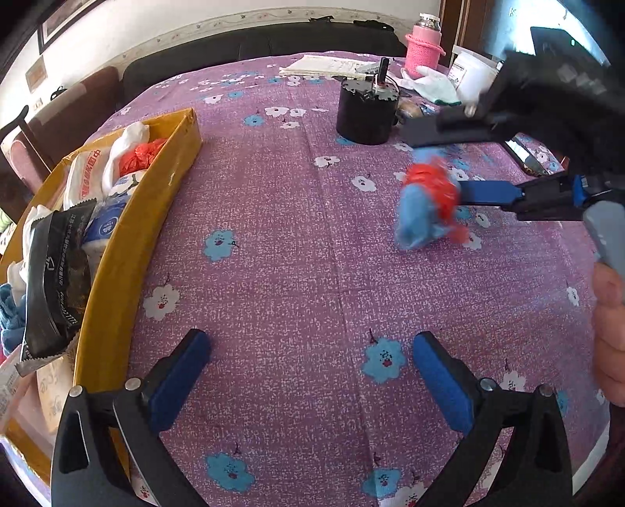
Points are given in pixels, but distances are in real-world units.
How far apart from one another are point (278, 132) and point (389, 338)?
0.689 ft

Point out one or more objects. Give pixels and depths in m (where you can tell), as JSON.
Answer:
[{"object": "yellow cardboard box", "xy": [156, 218], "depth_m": 0.136}, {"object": "pink bottle", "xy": [424, 47]}, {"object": "red band", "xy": [444, 195]}]

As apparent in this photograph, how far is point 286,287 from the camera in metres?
0.127

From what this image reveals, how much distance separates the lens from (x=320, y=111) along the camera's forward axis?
243 mm

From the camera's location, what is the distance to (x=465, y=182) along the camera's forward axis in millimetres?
145

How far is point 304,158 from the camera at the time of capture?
7.42 inches

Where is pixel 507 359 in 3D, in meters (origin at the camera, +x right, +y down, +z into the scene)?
(0.119, 0.059, 0.101)

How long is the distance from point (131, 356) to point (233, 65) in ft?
2.182

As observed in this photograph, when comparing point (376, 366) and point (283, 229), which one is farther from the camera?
point (283, 229)

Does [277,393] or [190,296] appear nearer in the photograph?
[277,393]

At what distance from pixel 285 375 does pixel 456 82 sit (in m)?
0.491

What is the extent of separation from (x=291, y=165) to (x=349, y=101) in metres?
0.084

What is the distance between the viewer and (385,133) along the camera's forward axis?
0.204 m

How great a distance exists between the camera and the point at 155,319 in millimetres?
114

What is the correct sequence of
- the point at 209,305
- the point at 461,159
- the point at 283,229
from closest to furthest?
the point at 209,305, the point at 283,229, the point at 461,159

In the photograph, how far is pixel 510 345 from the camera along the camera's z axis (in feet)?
0.346

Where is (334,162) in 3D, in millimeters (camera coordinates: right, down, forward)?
(19, -83, 186)

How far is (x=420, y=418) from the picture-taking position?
90 millimetres
